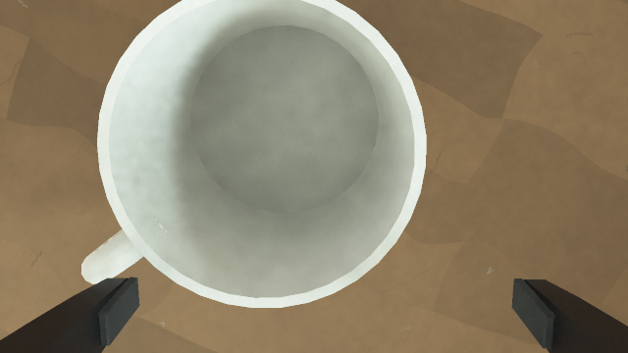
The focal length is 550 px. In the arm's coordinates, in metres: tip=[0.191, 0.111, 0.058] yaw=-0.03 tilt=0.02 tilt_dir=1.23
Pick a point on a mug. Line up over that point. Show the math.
Mug: at (258, 150)
Spot straight below the gripper: (323, 210)
Offset right in the image ≈ -0.028 m
Offset up in the image ≈ 0.027 m
Image right, in the arm's axes = (cos(yaw), sin(yaw)) = (cos(-0.03), sin(-0.03)) = (1.000, -0.030)
Image up, in the arm's axes = (-sin(yaw), cos(yaw)) = (0.030, 1.000)
Move = offset right · image right + offset up · image up = -0.028 · (1.000, -0.030) + 0.027 · (0.030, 1.000) = (-0.027, 0.028) m
Target = tip + move = (0.191, 0.111) + (-0.027, 0.028) = (0.164, 0.139) m
Distance to move = √((-0.027)² + 0.028²) = 0.039 m
Lined up already (within 0.02 m)? 0.039 ≥ 0.02, so no
